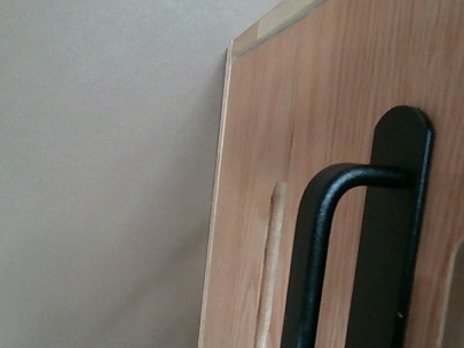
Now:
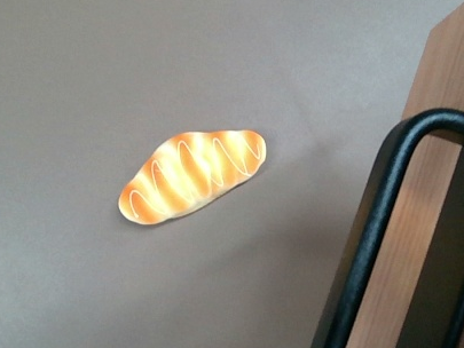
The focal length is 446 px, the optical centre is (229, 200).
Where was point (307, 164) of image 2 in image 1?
out of view
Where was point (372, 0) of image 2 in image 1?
out of view
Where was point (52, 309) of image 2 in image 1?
out of view
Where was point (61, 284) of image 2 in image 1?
out of view
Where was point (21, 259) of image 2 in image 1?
out of view
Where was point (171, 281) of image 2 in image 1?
out of view
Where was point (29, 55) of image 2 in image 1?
out of view
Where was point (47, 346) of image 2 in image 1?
out of view
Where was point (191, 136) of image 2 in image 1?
out of view
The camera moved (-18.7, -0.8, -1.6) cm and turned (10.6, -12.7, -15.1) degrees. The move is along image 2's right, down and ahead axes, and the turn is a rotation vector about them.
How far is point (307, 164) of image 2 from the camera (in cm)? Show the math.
Same point in image 1: out of view, so can't triangulate
Depth by eye ≈ 39.9 cm
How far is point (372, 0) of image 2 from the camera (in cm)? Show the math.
Same point in image 1: out of view, so can't triangulate
Depth by eye ≈ 40.3 cm
